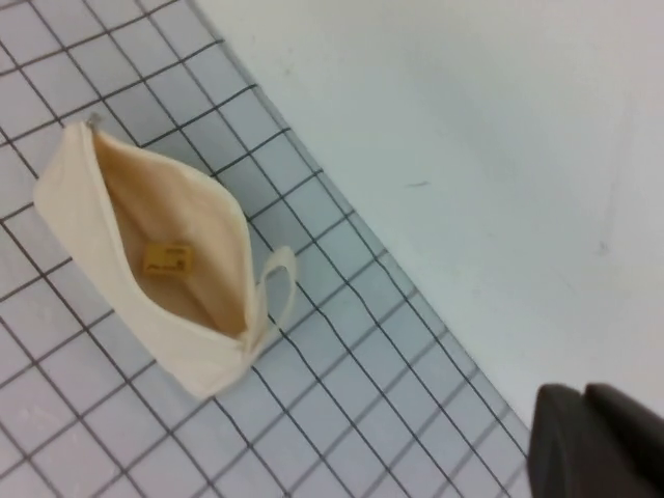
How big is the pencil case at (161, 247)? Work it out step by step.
Actual span ≈ 17.5 cm
Edge pixels: (57, 150), (265, 344)
Span in the image = √((265 − 57)² + (344 − 150)²) = 284 px
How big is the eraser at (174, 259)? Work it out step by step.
Actual span ≈ 3.6 cm
Edge pixels: (143, 258), (193, 261)
Span in the image = √((193 − 143)² + (261 − 258)²) = 50 px
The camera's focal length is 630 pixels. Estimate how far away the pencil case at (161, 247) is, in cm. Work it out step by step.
Distance = focal length × actual span / span in the image = 630 × 17.5 / 284 = 38.8 cm
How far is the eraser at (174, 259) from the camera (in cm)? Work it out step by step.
Distance = focal length × actual span / span in the image = 630 × 3.6 / 50 = 45.4 cm
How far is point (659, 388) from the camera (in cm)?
46.4
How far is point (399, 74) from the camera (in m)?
0.450
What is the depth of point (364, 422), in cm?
53.4
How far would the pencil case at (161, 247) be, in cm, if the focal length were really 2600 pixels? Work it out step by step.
Distance = focal length × actual span / span in the image = 2600 × 17.5 / 284 = 160.2 cm
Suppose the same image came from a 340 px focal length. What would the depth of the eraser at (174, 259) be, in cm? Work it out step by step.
Distance = focal length × actual span / span in the image = 340 × 3.6 / 50 = 24.5 cm
